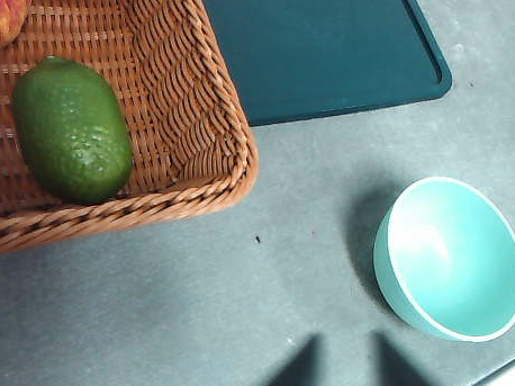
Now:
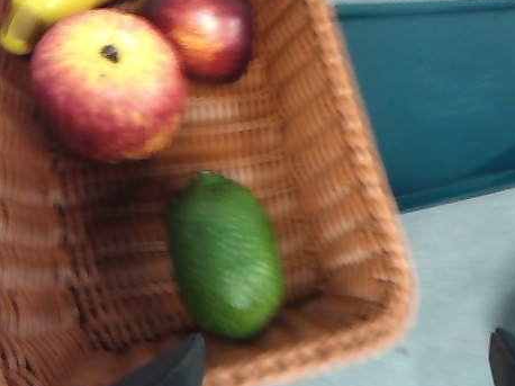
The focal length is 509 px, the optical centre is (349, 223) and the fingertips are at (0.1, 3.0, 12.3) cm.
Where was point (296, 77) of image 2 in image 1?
out of view
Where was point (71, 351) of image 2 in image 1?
out of view
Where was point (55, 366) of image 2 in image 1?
out of view
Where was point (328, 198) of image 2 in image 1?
[179, 93]
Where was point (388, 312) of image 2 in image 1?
[231, 176]
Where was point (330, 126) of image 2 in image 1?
[179, 26]
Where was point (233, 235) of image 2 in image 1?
[78, 98]
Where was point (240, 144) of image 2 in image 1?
[95, 51]
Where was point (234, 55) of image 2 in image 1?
out of view
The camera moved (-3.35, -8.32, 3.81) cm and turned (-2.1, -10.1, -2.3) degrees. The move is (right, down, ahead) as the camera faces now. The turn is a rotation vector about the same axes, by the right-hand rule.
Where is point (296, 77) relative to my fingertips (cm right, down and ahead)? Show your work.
In image 1: out of view, so can't triangulate
Depth ~ 31.7 cm
Right of the camera = (x - centre x) * depth / focal length = (296 - 349) * 31.7 / 509 = -3.3 cm
Down from the camera = (y - centre y) * depth / focal length = (77 - 223) * 31.7 / 509 = -9.1 cm
Offset = (right, down, depth) - fingertips = (-3.3, -9.1, 31.7) - (0.1, 3.0, 12.3) = (-3.4, -12.1, 19.4) cm
Would the fingertips close on that exact spot? no
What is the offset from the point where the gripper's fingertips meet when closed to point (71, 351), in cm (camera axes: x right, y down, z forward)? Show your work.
In image 1: out of view, so can't triangulate
Depth ~ 24.5 cm
Right of the camera ~ -13.2 cm
Down from the camera ~ 6.1 cm
Offset = (right, down, depth) - fingertips = (-13.2, 6.1, 24.5) - (0.1, 3.0, 12.3) = (-13.3, 3.1, 12.2) cm
Would the fingertips close on that exact spot? no
